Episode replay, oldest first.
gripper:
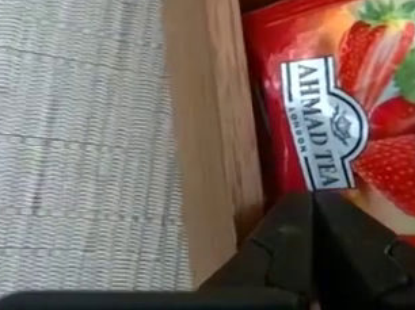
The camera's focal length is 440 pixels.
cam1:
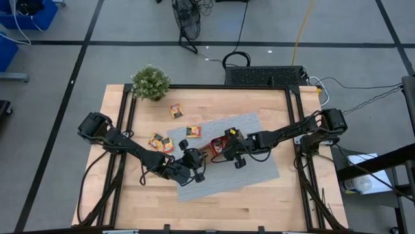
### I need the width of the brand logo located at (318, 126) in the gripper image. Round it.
2 centimetres

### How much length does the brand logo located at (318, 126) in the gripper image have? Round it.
3 centimetres

